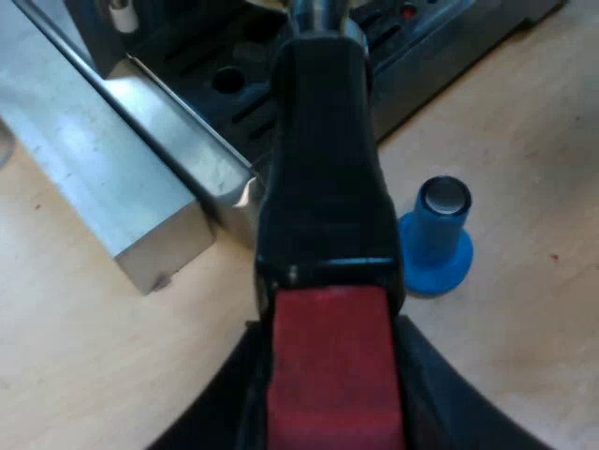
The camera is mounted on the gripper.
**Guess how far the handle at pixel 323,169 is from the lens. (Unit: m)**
~0.114 m

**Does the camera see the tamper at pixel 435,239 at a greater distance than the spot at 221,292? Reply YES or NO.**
NO

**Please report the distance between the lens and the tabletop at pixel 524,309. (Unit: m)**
~0.312 m

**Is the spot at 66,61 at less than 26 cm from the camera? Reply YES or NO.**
NO

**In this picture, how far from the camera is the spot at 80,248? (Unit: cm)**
~34.3 cm

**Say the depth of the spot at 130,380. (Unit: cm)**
~30.5 cm

